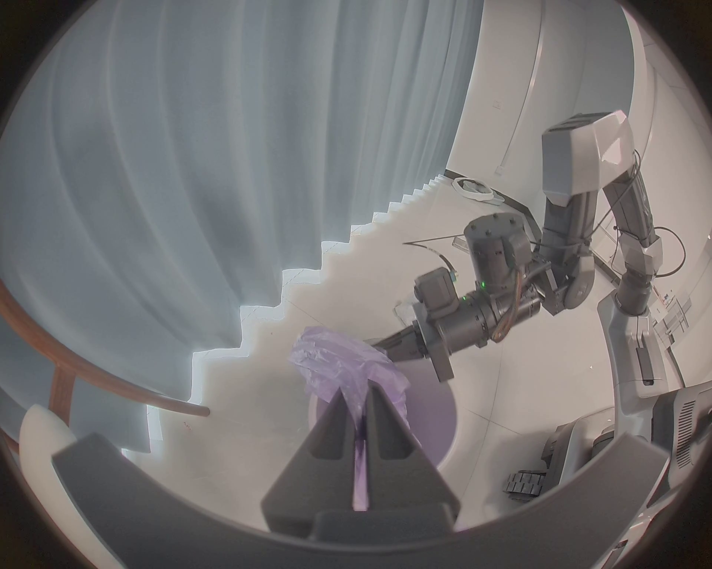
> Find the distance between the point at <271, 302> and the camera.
0.535m
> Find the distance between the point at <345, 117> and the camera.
0.444m
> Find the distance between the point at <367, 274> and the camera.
0.730m
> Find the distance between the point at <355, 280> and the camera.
0.704m
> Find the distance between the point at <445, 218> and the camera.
1.145m
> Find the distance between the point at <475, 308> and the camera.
0.188m
